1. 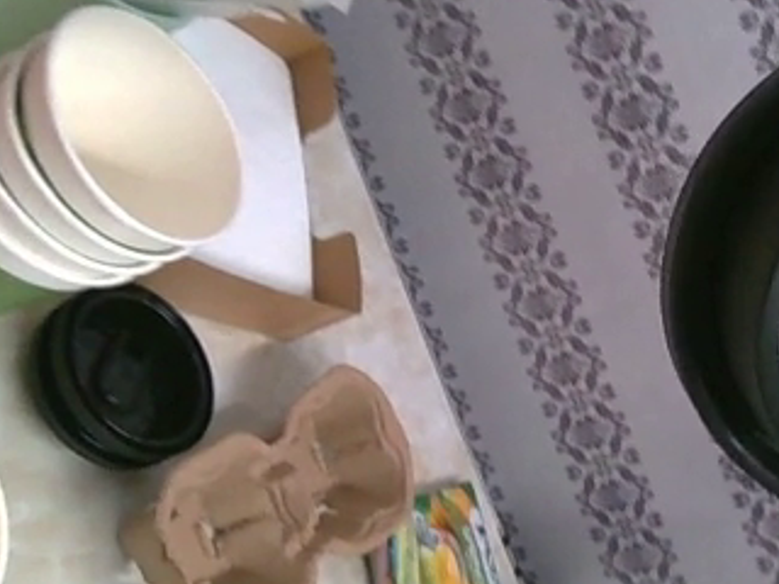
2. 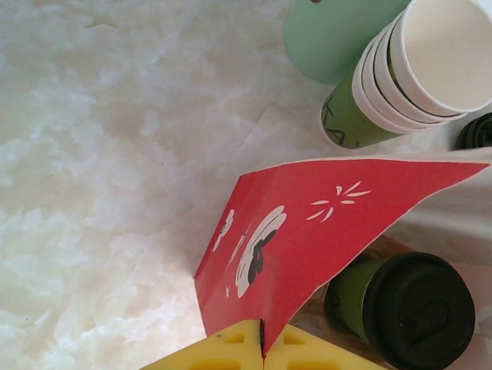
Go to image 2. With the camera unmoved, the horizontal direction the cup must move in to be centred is left.
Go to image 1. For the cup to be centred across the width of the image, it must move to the right.
